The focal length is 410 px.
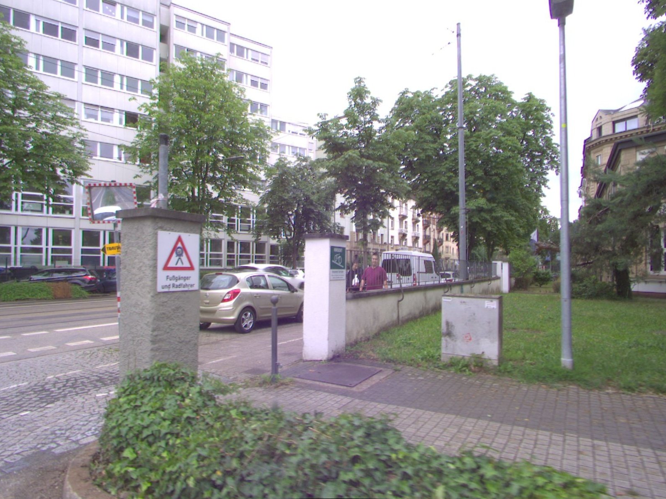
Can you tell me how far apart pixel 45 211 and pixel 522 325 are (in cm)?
3347

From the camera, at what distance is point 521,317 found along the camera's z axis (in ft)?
34.9

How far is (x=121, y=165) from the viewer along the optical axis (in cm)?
3325

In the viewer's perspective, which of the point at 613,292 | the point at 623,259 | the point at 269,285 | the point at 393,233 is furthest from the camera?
the point at 393,233

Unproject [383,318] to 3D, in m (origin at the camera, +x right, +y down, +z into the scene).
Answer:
(1.00, 1.33, 8.08)

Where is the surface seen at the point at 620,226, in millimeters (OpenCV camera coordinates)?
(10235, -798, 14513)

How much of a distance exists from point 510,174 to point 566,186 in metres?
23.6

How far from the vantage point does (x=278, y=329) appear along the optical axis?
10099 mm

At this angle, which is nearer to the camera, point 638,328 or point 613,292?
point 638,328

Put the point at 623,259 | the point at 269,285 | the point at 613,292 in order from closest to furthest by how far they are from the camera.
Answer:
the point at 269,285, the point at 623,259, the point at 613,292

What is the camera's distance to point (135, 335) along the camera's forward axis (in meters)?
9.62

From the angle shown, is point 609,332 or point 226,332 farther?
point 226,332

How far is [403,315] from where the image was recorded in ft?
29.7

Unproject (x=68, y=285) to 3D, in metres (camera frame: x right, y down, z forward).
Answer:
(-12.97, 1.72, 20.09)

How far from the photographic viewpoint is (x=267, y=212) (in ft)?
129

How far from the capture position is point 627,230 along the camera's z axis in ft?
49.2

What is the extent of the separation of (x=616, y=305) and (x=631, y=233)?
2572mm

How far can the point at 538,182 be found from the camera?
3208 centimetres

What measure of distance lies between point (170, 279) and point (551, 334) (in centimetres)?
715

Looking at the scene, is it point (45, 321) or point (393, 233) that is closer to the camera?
point (45, 321)

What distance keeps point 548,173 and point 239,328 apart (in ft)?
96.7

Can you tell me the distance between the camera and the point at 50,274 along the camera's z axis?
69.2 feet

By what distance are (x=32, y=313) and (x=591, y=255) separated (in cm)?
1992
